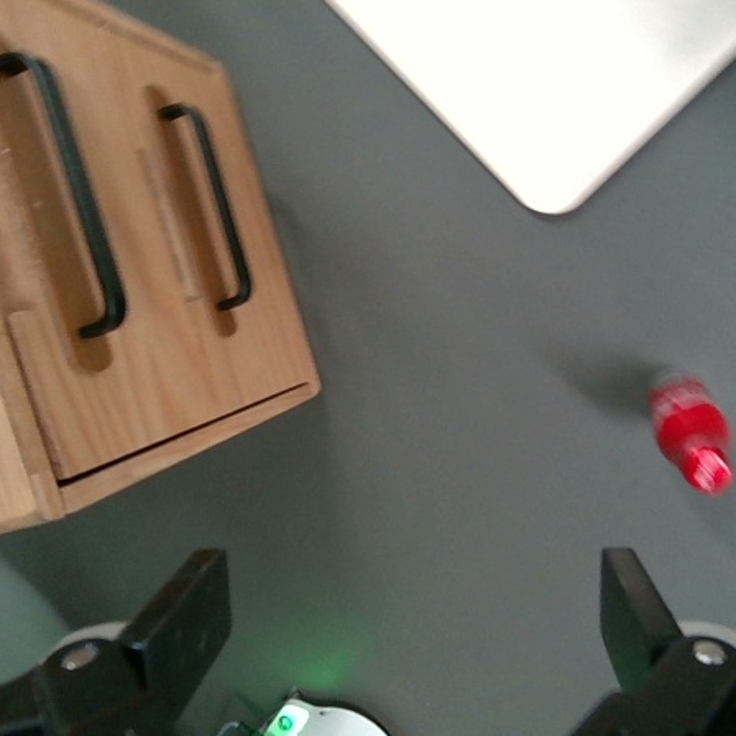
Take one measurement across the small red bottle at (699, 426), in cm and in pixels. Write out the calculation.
Actual size ≈ 5.1 cm
Edges: (662, 452), (720, 413)
Apparent size = √((720 − 662)² + (452 − 413)²) = 70 px
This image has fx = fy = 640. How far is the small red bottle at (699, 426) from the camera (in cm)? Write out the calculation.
Distance from the camera = focal length × actual size ÷ apparent size = 640 × 5.1 ÷ 70 = 46.6 cm
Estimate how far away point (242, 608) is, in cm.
71.9
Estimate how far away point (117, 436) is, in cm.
38.0
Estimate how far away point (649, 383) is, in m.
0.571
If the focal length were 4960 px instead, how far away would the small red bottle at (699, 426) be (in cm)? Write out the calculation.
Distance from the camera = focal length × actual size ÷ apparent size = 4960 × 5.1 ÷ 70 = 361.4 cm
